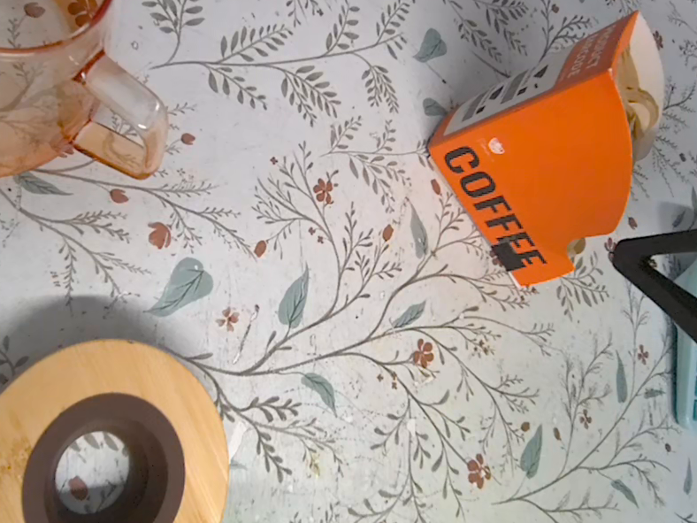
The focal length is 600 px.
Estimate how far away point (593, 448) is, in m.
0.411
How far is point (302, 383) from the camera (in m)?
0.302
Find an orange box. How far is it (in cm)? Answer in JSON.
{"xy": [534, 149], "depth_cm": 31.9}
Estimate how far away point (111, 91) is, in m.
0.198
